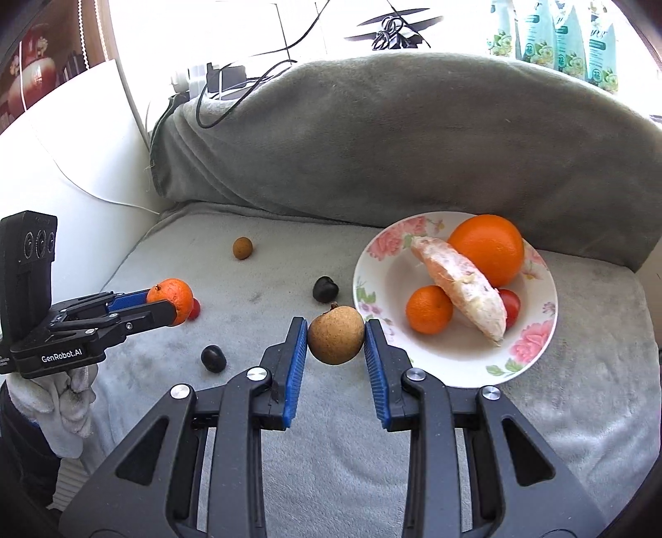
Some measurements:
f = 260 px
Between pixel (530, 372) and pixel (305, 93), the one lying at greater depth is pixel (305, 93).
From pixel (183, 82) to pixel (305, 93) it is 0.26 m.
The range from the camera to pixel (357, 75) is 0.18 m.
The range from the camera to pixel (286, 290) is 0.25 m.
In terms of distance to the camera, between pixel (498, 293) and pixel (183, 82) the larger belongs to pixel (183, 82).
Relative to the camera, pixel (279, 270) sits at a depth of 0.28 m.
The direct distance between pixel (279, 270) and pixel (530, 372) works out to 0.26 m.
